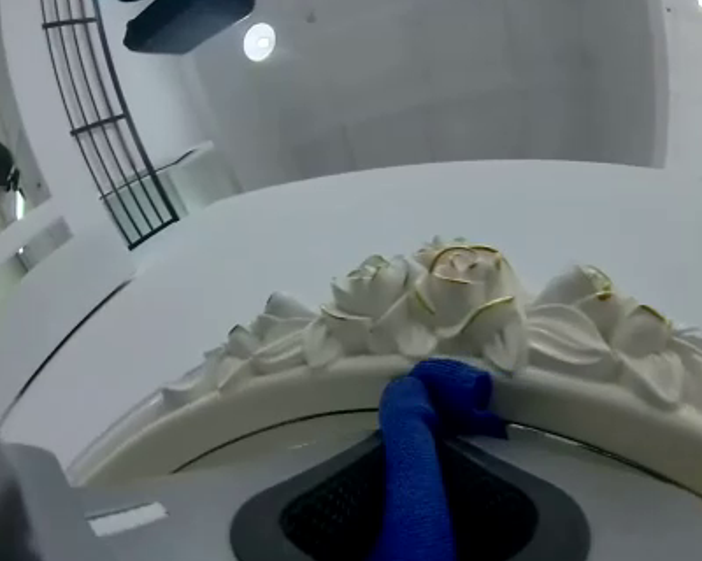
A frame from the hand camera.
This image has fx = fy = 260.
- I'm checking: pixel 413,460 further than 47 mm from the camera?
- yes
- Which would the camera see as farther away: pixel 371,397 or pixel 286,311?
- That's pixel 286,311.
- Estimate the camera's range to pixel 560,286. Roughly is fine.
- Roughly 88 mm.
- How far into the scene is pixel 581,293, counting from the camera? Roughly is fine.
- It's 80 mm away.
- Find the depth of pixel 346,421. Roughly is fine.
- I'd estimate 136 mm.
